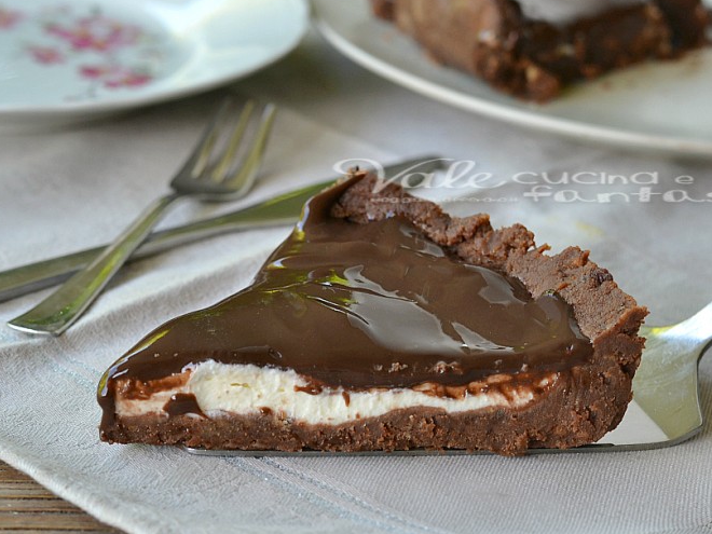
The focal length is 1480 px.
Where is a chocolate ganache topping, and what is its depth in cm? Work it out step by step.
Pixel: (367, 314)
Opposite edges: (117, 361), (570, 310)
Size in the image = √((570 − 117)² + (361 − 310)²) = 456 px
Real size ≈ 10.0 cm
Depth = focal length × real size ÷ size in the image = 1480 × 10.0 ÷ 456 = 32.5 cm
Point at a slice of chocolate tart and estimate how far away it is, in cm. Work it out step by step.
Pixel: (387, 342)
Opposite edges: (107, 372), (646, 312)
Size in the image = √((646 − 107)² + (372 − 312)²) = 542 px
Real size ≈ 11.9 cm
Depth = focal length × real size ÷ size in the image = 1480 × 11.9 ÷ 542 = 32.5 cm
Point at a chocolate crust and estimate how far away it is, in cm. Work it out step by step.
Pixel: (438, 429)
Opposite edges: (101, 438), (645, 309)
Size in the image = √((645 − 101)² + (438 − 309)²) = 559 px
Real size ≈ 12.3 cm
Depth = focal length × real size ÷ size in the image = 1480 × 12.3 ÷ 559 = 32.6 cm
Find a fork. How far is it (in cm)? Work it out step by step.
Pixel: (183, 186)
Opposite edges: (32, 332), (274, 108)
Size in the image = √((274 − 32)² + (332 − 108)²) = 330 px
Real size ≈ 9.5 cm
Depth = focal length × real size ÷ size in the image = 1480 × 9.5 ÷ 330 = 42.6 cm
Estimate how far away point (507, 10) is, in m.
0.478
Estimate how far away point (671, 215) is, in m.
0.435
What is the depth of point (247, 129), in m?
0.473
